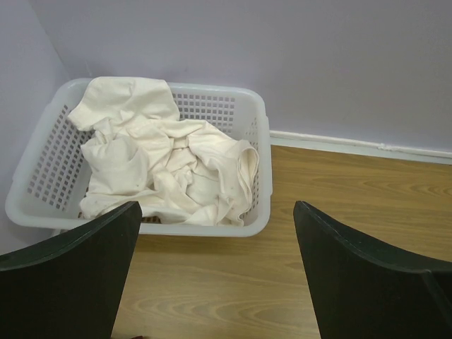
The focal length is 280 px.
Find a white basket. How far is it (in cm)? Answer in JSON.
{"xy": [258, 116], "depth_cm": 46.0}
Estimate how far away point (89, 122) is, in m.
0.468
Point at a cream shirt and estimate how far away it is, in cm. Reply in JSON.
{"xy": [163, 162], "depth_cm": 48.4}
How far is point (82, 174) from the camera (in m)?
0.481
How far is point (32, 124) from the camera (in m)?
0.407
